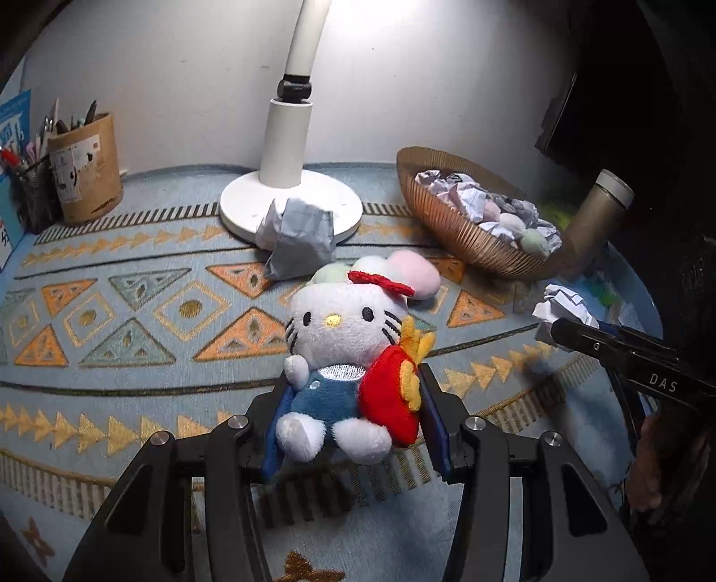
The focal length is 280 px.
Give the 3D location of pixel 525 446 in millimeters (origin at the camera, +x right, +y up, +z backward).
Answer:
(52, -45, -64)

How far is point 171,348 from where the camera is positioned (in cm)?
15.4

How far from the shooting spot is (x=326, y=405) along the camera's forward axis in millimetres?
88

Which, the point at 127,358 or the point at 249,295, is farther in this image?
the point at 249,295

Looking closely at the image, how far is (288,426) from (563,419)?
0.831ft

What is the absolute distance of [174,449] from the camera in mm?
60

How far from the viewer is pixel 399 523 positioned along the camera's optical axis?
11.7 centimetres

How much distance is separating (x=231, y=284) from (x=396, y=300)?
0.479ft

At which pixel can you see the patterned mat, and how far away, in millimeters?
(134,313), 160 millimeters

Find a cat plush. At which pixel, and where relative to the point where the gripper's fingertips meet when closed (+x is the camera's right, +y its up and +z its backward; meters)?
(339, 358), offset (-0.005, 0.013, 0.033)

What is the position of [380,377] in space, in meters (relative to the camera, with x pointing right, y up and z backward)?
(0.008, -0.026, -0.089)

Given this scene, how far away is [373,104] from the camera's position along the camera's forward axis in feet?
1.012

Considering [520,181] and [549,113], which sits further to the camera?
[520,181]

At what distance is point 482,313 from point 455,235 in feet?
0.269

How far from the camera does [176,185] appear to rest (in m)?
0.279

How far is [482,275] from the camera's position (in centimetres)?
29.9

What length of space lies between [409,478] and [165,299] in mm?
212

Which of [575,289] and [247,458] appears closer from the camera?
[247,458]

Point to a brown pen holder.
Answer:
(90, 170)

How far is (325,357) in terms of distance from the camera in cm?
9.9
